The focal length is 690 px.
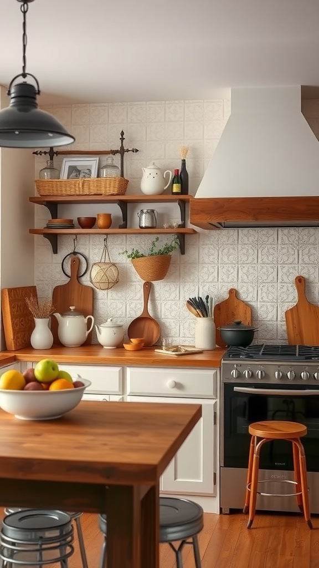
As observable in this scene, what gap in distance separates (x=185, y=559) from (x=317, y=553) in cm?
67

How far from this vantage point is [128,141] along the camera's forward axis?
15.8 feet

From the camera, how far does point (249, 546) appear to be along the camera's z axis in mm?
3600

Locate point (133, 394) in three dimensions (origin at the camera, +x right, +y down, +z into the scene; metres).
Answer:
(-0.16, 0.68, 4.23)

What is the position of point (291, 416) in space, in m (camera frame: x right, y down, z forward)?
(0.77, 0.78, 4.04)

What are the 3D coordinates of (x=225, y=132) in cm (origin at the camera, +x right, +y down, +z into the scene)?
(42, -96, 437)

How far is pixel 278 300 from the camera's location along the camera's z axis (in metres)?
4.65

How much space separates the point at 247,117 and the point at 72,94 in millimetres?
1181

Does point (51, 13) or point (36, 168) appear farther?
point (36, 168)

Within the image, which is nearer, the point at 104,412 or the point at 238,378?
the point at 104,412

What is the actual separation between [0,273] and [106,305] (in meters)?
0.83

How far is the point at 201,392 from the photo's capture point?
13.6 feet

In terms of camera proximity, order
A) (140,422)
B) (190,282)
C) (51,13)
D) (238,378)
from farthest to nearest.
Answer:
(190,282) > (238,378) > (51,13) > (140,422)

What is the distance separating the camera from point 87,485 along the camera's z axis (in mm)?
2010

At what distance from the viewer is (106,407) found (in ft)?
8.75

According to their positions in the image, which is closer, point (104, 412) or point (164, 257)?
point (104, 412)

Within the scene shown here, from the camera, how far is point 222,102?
4.70m

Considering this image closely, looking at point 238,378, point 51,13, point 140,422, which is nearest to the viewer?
point 140,422

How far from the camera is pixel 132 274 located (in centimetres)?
487

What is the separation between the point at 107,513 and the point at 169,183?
10.1 feet

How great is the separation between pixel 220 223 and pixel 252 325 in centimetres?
74

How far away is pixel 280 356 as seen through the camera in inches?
161

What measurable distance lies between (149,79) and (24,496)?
9.52 ft
